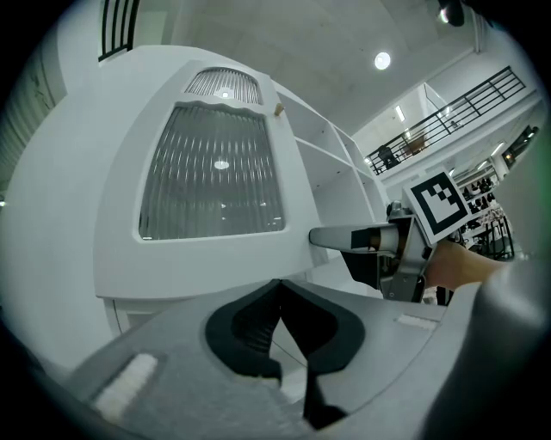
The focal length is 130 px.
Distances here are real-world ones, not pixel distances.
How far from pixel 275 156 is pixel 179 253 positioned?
18.9 cm

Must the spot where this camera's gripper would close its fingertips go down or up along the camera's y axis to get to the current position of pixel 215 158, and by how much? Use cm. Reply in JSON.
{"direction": "up", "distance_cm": 14.1}

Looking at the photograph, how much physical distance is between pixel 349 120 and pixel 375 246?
224.03 inches

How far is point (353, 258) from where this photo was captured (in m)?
0.174

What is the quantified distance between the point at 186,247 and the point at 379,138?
19.700ft

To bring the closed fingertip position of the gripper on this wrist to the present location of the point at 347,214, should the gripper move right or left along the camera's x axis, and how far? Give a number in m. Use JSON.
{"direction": "right", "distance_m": 0.302}

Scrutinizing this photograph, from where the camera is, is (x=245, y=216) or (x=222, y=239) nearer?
(x=222, y=239)

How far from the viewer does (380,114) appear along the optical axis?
3032 mm

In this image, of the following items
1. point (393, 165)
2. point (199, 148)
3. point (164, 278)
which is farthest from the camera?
point (393, 165)

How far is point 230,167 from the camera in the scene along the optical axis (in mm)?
177

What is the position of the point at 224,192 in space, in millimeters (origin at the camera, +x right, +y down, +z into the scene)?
(-71, -35, 167)

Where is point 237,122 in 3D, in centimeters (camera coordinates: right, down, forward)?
(-7.3, -17.6, 20.1)

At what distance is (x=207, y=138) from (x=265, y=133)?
0.337 ft

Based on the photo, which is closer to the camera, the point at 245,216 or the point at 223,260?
the point at 223,260

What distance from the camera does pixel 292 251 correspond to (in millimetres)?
162

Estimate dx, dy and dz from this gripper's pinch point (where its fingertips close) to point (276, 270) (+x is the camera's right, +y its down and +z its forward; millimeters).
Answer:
(-8, 10, 41)

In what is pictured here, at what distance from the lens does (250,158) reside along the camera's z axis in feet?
0.629

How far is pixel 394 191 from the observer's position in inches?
97.68

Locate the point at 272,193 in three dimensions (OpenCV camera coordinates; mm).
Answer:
(-6, -36, 187)

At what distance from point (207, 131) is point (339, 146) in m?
0.586

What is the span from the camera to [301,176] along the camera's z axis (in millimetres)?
206

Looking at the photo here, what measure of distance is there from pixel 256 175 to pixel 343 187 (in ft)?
1.595

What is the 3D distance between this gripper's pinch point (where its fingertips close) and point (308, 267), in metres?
0.068

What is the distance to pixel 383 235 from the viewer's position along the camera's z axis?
116 mm

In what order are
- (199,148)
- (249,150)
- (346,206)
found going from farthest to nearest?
1. (346,206)
2. (249,150)
3. (199,148)

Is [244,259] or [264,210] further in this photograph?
[264,210]

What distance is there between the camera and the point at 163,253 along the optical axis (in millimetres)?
115
